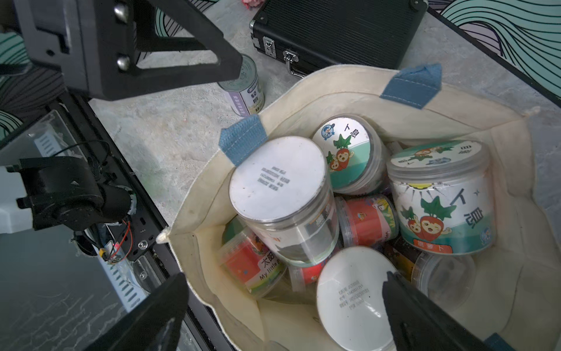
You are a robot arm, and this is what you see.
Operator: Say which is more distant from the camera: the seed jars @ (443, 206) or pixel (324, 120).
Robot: pixel (324, 120)
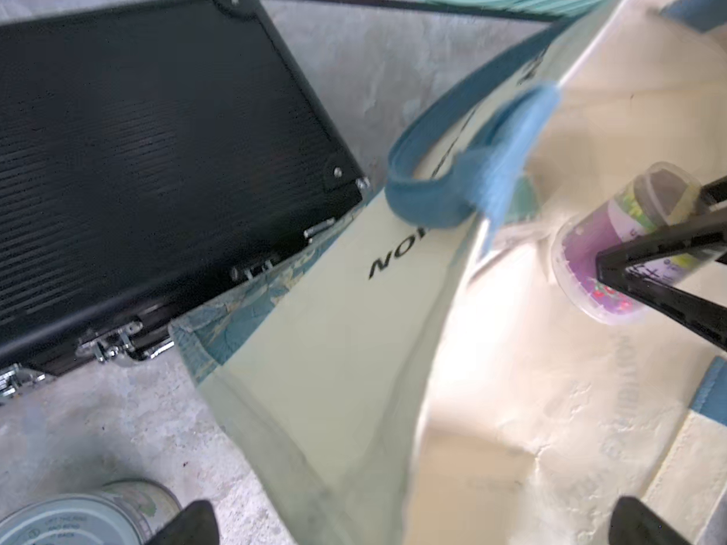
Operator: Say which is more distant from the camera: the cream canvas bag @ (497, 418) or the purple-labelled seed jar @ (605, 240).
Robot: the cream canvas bag
